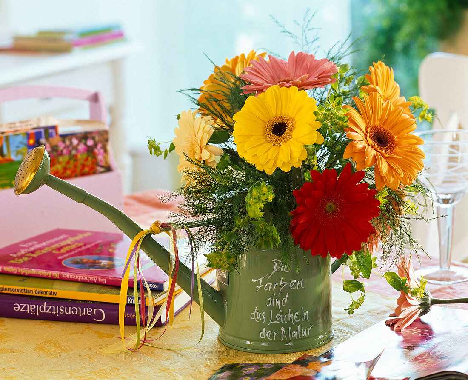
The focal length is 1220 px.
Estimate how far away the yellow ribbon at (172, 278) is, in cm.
147.5
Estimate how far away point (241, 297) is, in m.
1.458
